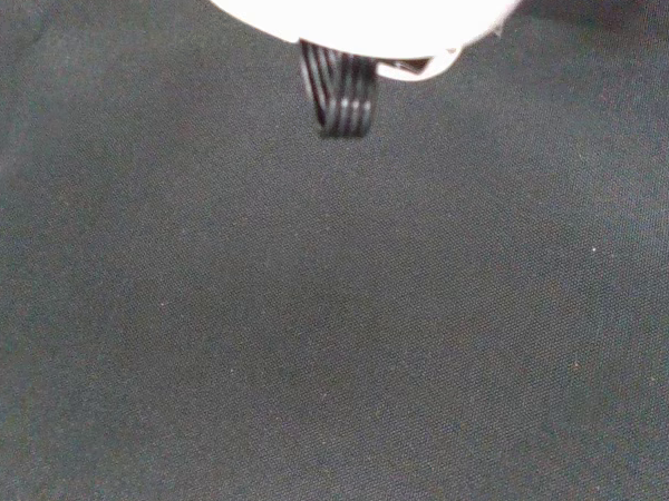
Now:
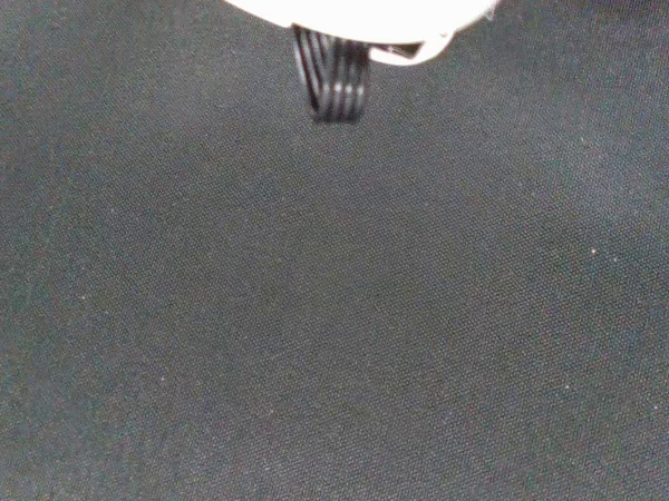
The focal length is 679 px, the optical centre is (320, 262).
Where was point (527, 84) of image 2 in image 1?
[531, 110]
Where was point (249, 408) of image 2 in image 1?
[306, 392]
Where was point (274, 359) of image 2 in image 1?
[326, 350]
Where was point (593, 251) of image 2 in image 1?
[594, 249]
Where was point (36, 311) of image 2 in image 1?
[123, 317]
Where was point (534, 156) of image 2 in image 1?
[539, 171]
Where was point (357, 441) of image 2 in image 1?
[399, 417]
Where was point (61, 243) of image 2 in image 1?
[142, 259]
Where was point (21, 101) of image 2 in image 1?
[102, 142]
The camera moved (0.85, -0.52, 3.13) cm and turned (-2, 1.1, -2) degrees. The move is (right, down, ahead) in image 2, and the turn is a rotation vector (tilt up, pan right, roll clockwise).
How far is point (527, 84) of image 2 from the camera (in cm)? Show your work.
Match in image 1: (531, 110)
Lens distortion: small
Corrected for the turn = (531, 110) rotated by (2, -1.1, 2) degrees = (524, 93)
Shift in y = 93 - 84 = 9 px, too small to triangulate
Estimated depth ~ 18.3 cm
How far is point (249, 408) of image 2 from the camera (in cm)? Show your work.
Match in image 1: (306, 392)
Lens distortion: small
Corrected for the turn = (306, 392) rotated by (2, -1.1, 2) degrees = (289, 367)
Shift in y = 367 - 408 = -41 px
Pixels from centre = 367 - 262 = 105 px
Depth = (focal length * move down - pixels from centre * move ahead) / shift = (679 * (-0.52) - 105 * 3.13) / (-41) = (-353.08 - 328.65) / (-41) = -681.73 / (-41) = 16.6 cm
